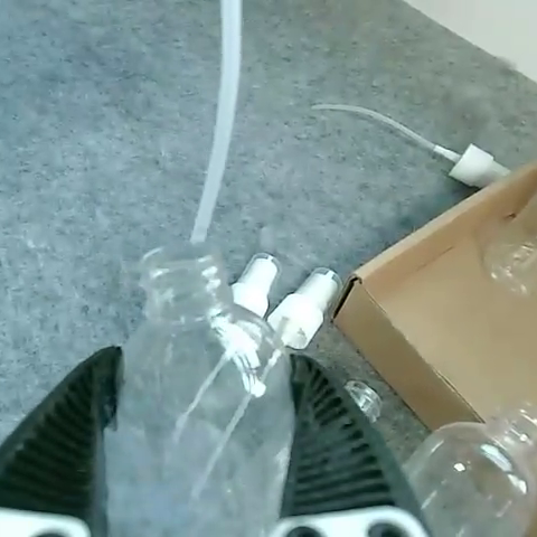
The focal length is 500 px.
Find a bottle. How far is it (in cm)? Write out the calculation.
Position in the image: (198, 446)
Edges: (121, 391), (290, 391)
Span in the image = 290 - 121 = 169 px
True span: about 4.0 cm
Depth = focal length * true span / span in the image = 500 * 4.0 / 169 = 11.8 cm
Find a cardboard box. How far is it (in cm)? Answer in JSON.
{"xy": [467, 349], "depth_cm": 25.3}
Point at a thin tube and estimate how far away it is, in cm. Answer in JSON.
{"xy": [220, 148], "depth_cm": 31.8}
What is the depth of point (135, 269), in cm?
26.7
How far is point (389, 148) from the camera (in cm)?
33.6
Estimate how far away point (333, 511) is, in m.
0.080
